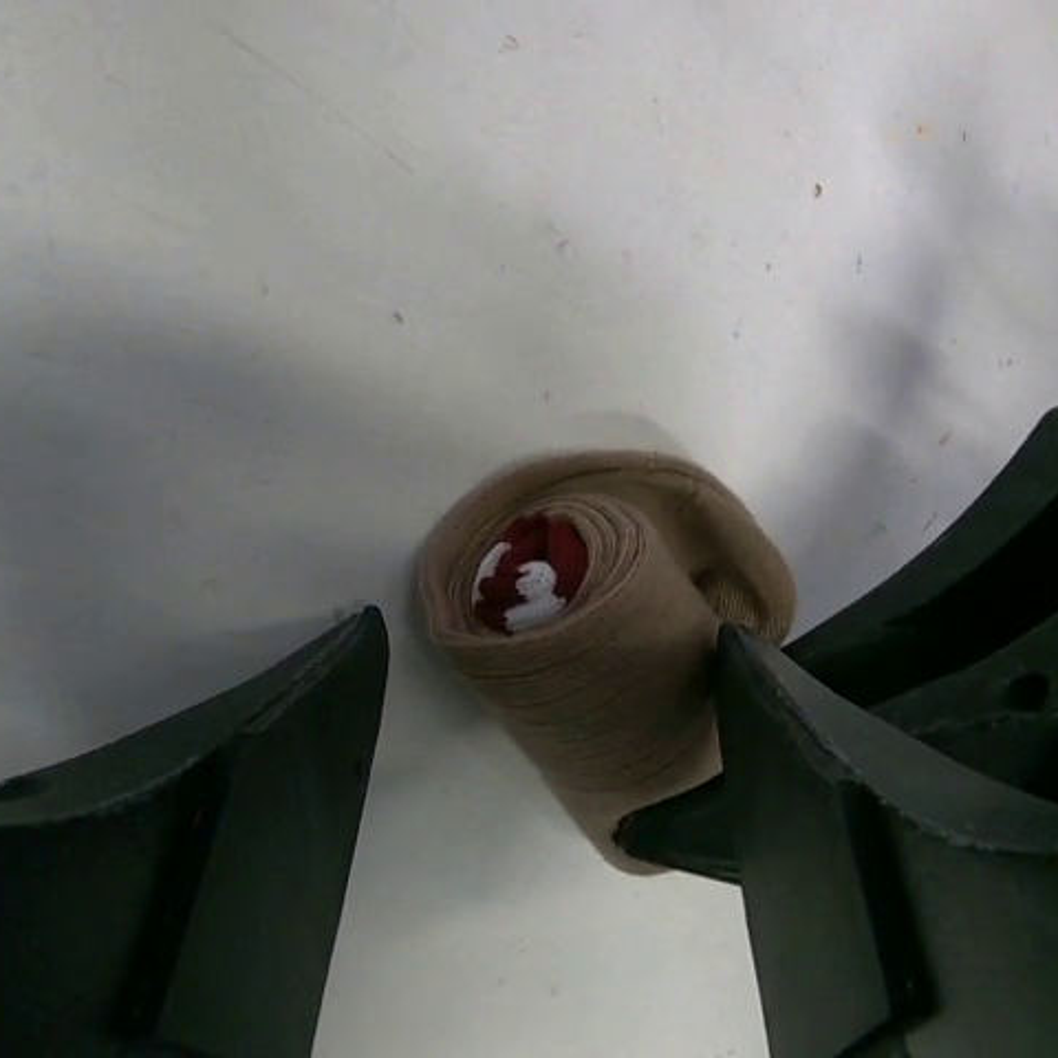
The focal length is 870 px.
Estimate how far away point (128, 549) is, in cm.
12.4
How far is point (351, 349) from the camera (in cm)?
13.7
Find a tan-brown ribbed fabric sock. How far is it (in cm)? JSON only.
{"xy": [598, 688], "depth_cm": 15.2}
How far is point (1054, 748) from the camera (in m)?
0.147
